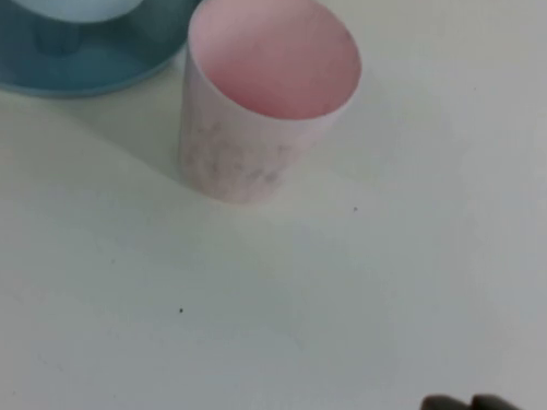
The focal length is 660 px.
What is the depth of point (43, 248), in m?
0.32
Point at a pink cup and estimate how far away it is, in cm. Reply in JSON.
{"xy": [274, 63], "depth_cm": 33.7}
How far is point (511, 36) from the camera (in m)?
0.47
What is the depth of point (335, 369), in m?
0.33
